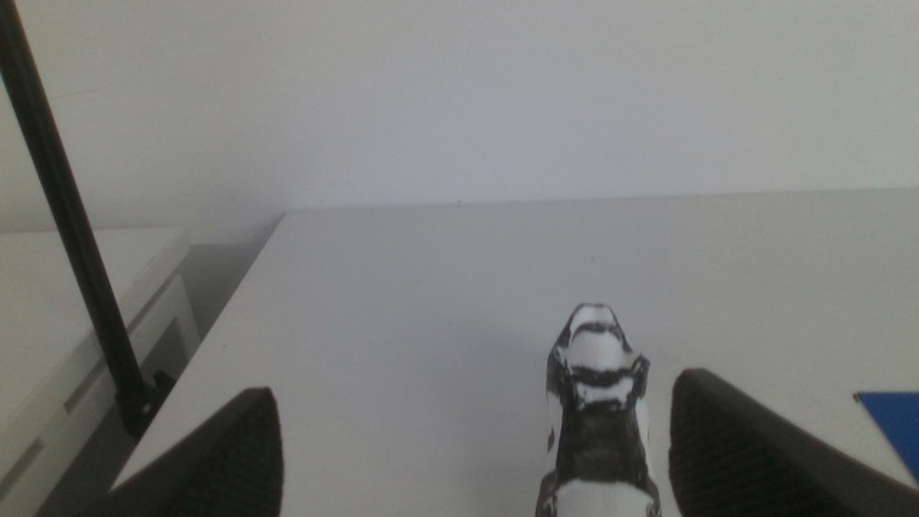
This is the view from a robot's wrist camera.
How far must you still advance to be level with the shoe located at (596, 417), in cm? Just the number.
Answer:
14.5
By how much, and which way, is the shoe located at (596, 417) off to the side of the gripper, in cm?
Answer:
right: 5.7
